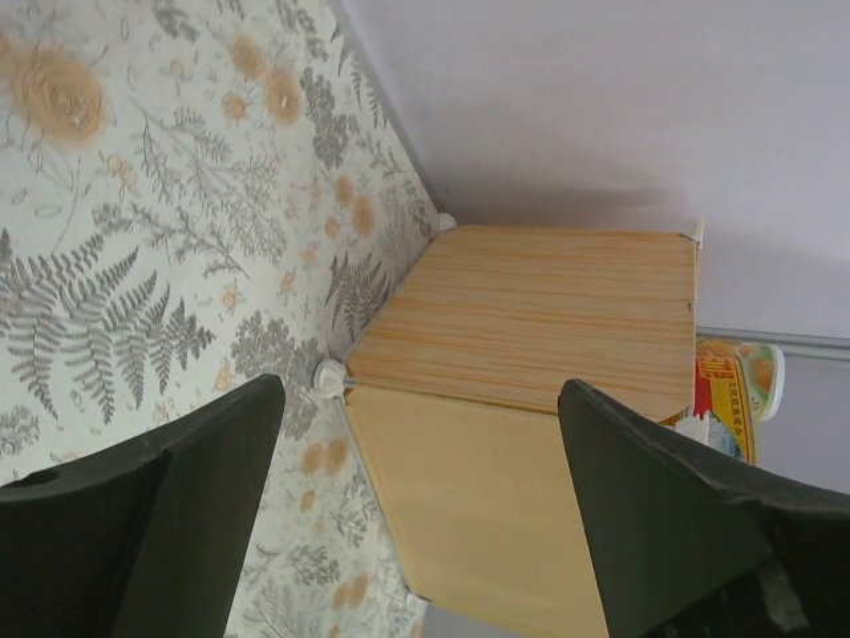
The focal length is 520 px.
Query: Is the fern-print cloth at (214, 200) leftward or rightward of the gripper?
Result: Left
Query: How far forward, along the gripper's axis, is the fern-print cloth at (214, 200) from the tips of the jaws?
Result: 206 mm
